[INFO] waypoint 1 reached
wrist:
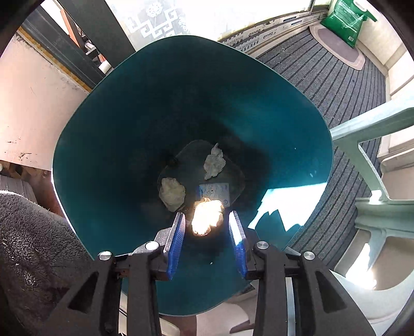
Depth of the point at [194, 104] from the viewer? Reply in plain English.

The z-distance from the camera to the point at [194, 104] is 0.24 m.

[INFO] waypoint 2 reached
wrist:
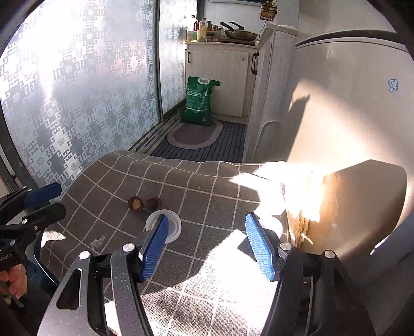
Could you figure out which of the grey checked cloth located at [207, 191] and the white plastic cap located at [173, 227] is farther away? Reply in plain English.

Comparing how far the grey checked cloth located at [207, 191] and the white plastic cap located at [173, 227] are from the camera, the farther is the grey checked cloth.

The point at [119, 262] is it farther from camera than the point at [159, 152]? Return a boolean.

False

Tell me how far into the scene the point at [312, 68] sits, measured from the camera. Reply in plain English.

The distance between the lens and the point at [312, 68] is 0.17 m.

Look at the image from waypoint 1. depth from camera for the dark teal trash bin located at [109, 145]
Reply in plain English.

The distance from the camera to the dark teal trash bin located at [109, 145] is 0.19 m.

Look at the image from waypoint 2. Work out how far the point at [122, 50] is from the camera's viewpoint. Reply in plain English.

As far as I can tell, the point at [122, 50] is 0.49 m from the camera.

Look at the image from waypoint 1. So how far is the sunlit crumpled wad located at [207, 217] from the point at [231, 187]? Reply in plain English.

Between the sunlit crumpled wad located at [207, 217] and the point at [231, 187], the distance is 0.20 m.

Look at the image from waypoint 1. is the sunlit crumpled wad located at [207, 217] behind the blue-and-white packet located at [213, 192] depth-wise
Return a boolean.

False

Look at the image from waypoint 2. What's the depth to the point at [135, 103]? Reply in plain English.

The point at [135, 103] sits 0.74 m from the camera.

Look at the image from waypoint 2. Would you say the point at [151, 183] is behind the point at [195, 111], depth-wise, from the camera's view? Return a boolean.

False

